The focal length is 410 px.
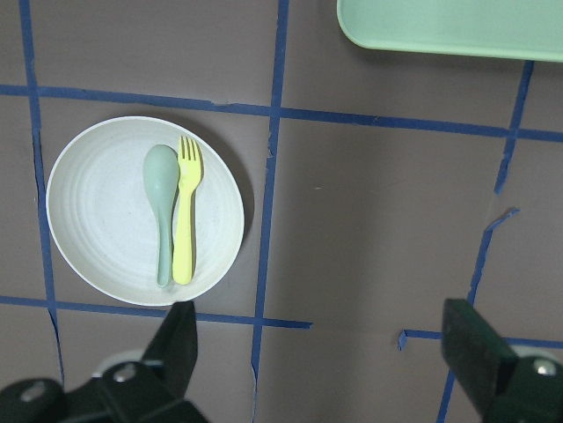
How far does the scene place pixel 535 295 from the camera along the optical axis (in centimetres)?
46.3

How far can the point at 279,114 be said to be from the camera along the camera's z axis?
0.408 meters

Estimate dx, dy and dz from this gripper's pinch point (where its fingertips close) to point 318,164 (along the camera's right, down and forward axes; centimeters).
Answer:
(2.0, -8.6, 26.3)

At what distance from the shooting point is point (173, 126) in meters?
0.393

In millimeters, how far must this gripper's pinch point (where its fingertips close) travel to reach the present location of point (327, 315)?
327

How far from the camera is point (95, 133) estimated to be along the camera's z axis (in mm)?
391

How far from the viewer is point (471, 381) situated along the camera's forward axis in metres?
0.121

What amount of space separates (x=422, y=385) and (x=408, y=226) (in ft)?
0.680

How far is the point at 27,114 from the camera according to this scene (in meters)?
0.411

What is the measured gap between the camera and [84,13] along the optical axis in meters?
0.382

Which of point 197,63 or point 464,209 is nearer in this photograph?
point 197,63

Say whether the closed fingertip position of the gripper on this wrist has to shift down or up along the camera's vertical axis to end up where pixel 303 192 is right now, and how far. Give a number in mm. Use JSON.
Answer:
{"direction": "up", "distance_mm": 57}

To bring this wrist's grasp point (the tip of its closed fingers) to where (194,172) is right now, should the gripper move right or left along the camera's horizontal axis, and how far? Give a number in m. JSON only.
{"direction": "left", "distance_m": 0.106}

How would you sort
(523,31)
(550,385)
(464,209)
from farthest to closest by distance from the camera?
(464,209) → (523,31) → (550,385)

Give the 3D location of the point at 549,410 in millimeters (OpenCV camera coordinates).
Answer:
(53, 40, 82)

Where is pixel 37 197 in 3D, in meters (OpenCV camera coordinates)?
(-0.268, -0.013, 0.437)

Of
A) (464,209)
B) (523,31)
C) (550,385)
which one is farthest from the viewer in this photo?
(464,209)

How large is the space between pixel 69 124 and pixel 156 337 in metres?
0.368

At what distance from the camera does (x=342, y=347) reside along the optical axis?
0.486 m

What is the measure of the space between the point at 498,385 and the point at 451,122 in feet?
1.137

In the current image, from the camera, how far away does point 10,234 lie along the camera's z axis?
0.449 m

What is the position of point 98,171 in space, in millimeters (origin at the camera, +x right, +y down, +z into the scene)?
(-194, -40, 420)

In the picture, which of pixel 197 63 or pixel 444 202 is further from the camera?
pixel 444 202

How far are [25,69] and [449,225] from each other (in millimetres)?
456

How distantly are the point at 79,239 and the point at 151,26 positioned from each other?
0.227 meters

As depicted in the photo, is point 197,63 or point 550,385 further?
point 197,63

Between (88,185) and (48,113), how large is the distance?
0.080 m
